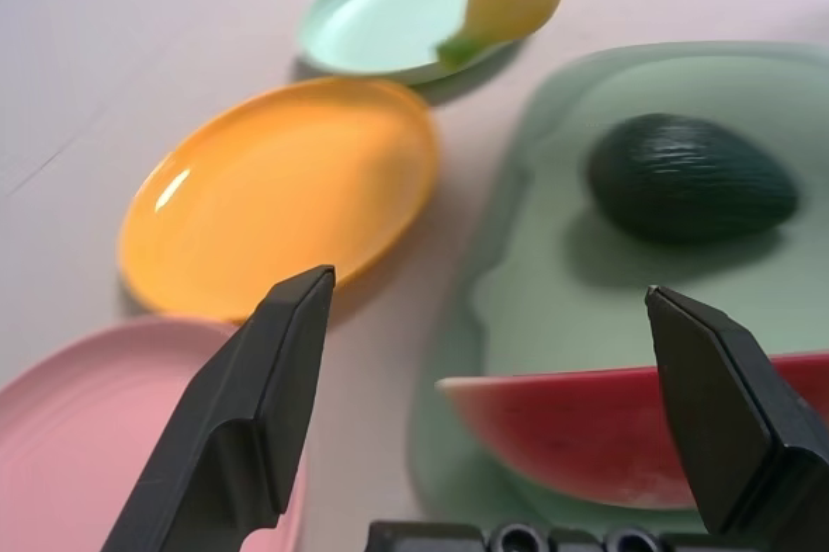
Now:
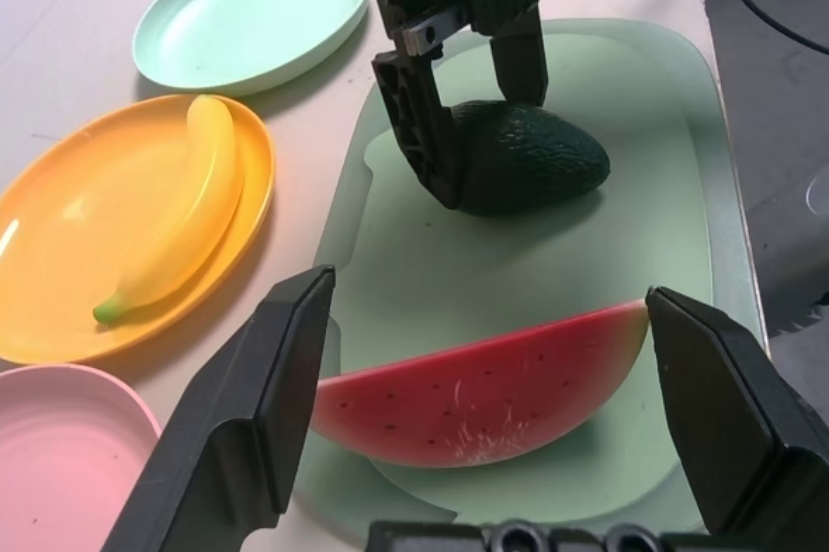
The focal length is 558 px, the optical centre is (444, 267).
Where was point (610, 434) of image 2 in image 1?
hidden
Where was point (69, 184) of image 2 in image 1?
[224, 153]
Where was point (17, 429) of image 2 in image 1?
[152, 376]
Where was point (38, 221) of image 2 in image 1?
[192, 183]
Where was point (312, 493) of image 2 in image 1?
[439, 498]
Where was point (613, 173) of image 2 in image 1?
[803, 211]
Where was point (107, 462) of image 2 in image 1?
hidden
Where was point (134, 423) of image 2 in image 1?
hidden
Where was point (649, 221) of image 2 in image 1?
out of view
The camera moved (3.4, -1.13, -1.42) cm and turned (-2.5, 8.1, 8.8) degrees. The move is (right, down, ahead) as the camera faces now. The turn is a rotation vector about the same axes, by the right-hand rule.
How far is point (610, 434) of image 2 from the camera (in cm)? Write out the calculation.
In image 1: hidden, so can't triangulate
Estimated depth ≈ 21.7 cm
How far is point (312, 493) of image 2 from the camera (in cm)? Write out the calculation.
In image 1: (439, 498)
Lens distortion: small
Corrected for the turn = (439, 498) rotated by (2.5, -8.1, -8.8) degrees = (394, 476)
Disparity in x = 394 - 312 = 82 px
Pixels from centre = 394 - 444 = -50 px
Depth = (focal length * move right - pixels from centre * move ahead) / disparity = (558 * 3.4 - (-50) * (-1.42)) / 82 = (1897.2 - 71) / 82 = 1826.2 / 82 = 22.3 cm
